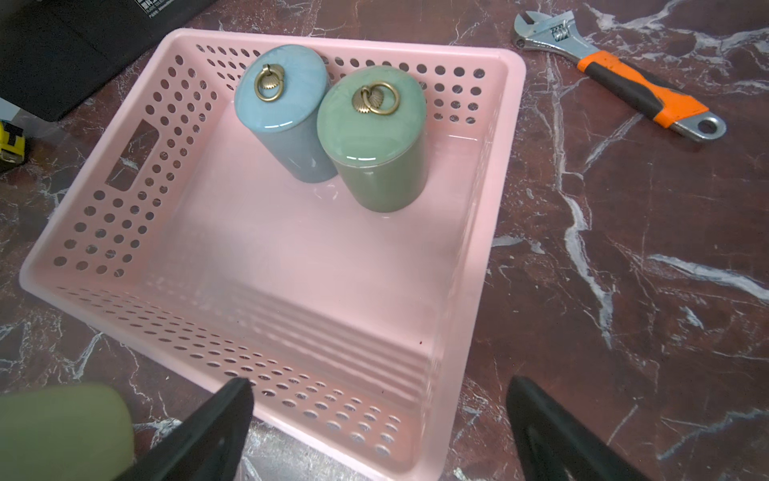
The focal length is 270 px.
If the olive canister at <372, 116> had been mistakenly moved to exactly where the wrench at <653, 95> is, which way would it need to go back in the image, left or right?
left
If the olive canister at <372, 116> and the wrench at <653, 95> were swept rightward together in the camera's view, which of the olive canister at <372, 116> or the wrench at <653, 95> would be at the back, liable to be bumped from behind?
the olive canister
